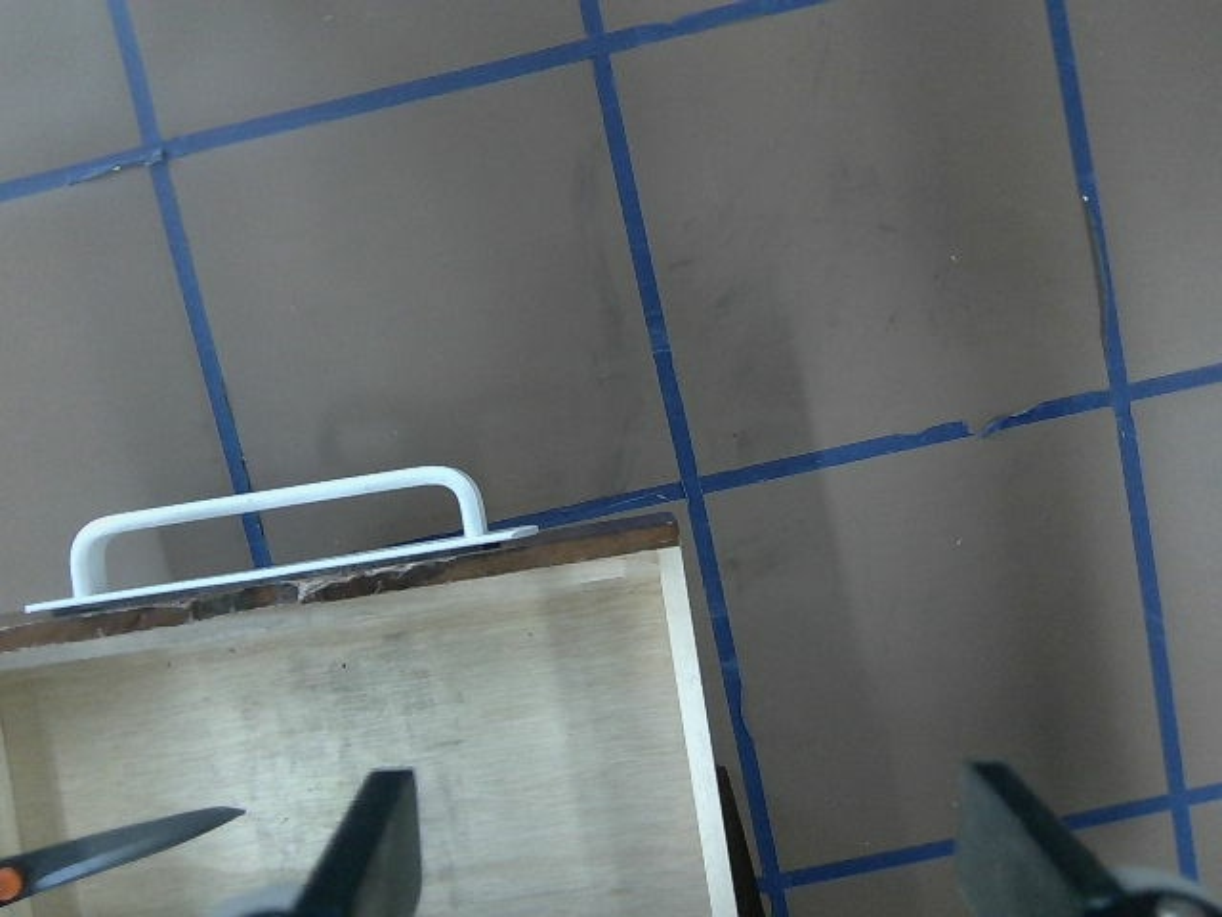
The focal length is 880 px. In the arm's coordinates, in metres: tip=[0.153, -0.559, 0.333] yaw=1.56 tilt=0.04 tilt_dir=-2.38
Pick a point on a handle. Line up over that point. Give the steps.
Handle: at (86, 562)
Spot straight below the gripper: (661, 585)
Offset right in the image ≈ -0.221 m
Offset up in the image ≈ 0.011 m
Image right, in the arm's axes = (cos(yaw), sin(yaw)) = (cos(1.56), sin(1.56)) = (0.011, 1.000)
Image up, in the arm's axes = (-sin(yaw), cos(yaw)) = (-1.000, 0.011)
Move = offset right × image right + offset up × image up = -0.221 × (0.011, 1.000) + 0.011 × (-1.000, 0.011) = (-0.013, -0.221) m
Target = tip + move = (0.153, -0.559) + (-0.013, -0.221) = (0.140, -0.780) m
Length of the move = √((-0.013)² + (-0.221)²) = 0.221 m
Lined up already (within 0.02 m)? 0.221 ≥ 0.02, so no
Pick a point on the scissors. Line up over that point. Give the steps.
Scissors: at (159, 835)
Spot straight below the gripper: (661, 585)
Offset right in the image ≈ -0.172 m
Offset up in the image ≈ -0.076 m
Image right, in the arm's axes = (cos(yaw), sin(yaw)) = (cos(1.56), sin(1.56)) = (0.011, 1.000)
Image up, in the arm's axes = (-sin(yaw), cos(yaw)) = (-1.000, 0.011)
Move = offset right × image right + offset up × image up = -0.172 × (0.011, 1.000) + (-0.076) × (-1.000, 0.011) = (0.074, -0.173) m
Target = tip + move = (0.153, -0.559) + (0.074, -0.173) = (0.227, -0.732) m
Length of the move = √(0.074² + (-0.173)²) = 0.188 m
Lined up already (within 0.02 m)? 0.188 ≥ 0.02, so no
